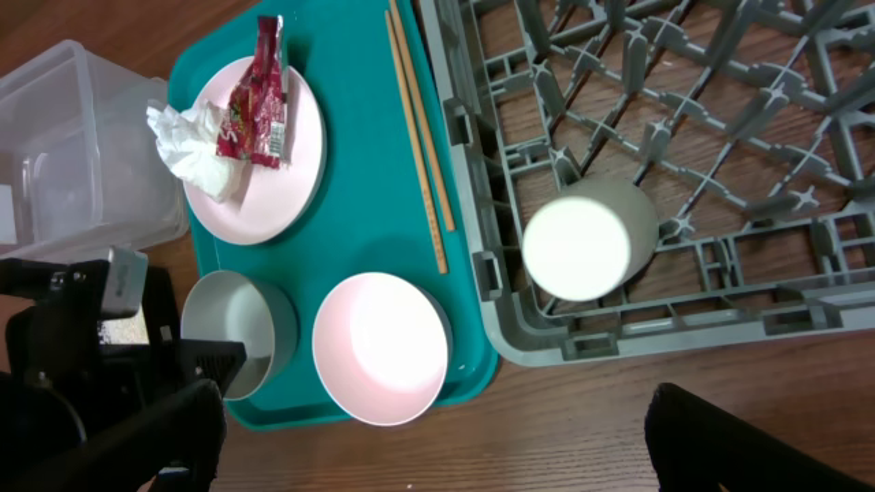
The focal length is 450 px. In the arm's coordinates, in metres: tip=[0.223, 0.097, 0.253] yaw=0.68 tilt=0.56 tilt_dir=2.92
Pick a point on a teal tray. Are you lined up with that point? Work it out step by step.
Teal tray: at (362, 217)
Where the gripper would land: (559, 291)
Gap right in the picture ≈ -0.176 m
Gap up in the picture ≈ 0.060 m
Picture right, in the arm's axes = (cos(yaw), sin(yaw)) = (cos(0.68), sin(0.68)) = (0.778, 0.629)
Picture up, in the arm's axes = (-sin(yaw), cos(yaw)) = (-0.629, 0.778)
Move = gap right * picture right + gap up * picture up = -0.176 * (0.778, 0.629) + 0.060 * (-0.629, 0.778) = (-0.175, -0.064) m
Target = tip + move = (0.223, 0.097) + (-0.175, -0.064) = (0.048, 0.033) m
Length of the move = sqrt((-0.175)^2 + (-0.064)^2) = 0.186 m
Lined up (within 0.02 m)? 0.186 >= 0.02, so no
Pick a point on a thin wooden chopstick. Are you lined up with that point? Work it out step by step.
Thin wooden chopstick: at (393, 40)
Where the gripper would land: (559, 291)
Gap right in the picture ≈ -0.143 m
Gap up in the picture ≈ 0.216 m
Picture right, in the arm's axes = (cos(yaw), sin(yaw)) = (cos(0.68), sin(0.68)) = (0.778, 0.629)
Picture up, in the arm's axes = (-sin(yaw), cos(yaw)) = (-0.629, 0.778)
Move = gap right * picture right + gap up * picture up = -0.143 * (0.778, 0.629) + 0.216 * (-0.629, 0.778) = (-0.247, 0.078) m
Target = tip + move = (0.223, 0.097) + (-0.247, 0.078) = (-0.024, 0.175) m
Length of the move = sqrt((-0.247)^2 + 0.078^2) = 0.259 m
Lined up (within 0.02 m)? 0.259 >= 0.02, so no
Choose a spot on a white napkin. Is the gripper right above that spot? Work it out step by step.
White napkin: at (186, 131)
Where the gripper would land: (559, 291)
Gap right in the picture ≈ -0.350 m
Gap up in the picture ≈ 0.144 m
Picture right, in the arm's axes = (cos(yaw), sin(yaw)) = (cos(0.68), sin(0.68)) = (0.778, 0.629)
Picture up, in the arm's axes = (-sin(yaw), cos(yaw)) = (-0.629, 0.778)
Move = gap right * picture right + gap up * picture up = -0.350 * (0.778, 0.629) + 0.144 * (-0.629, 0.778) = (-0.363, -0.108) m
Target = tip + move = (0.223, 0.097) + (-0.363, -0.108) = (-0.140, -0.011) m
Length of the move = sqrt((-0.363)^2 + (-0.108)^2) = 0.379 m
Lined up (within 0.02 m)? 0.379 >= 0.02, so no
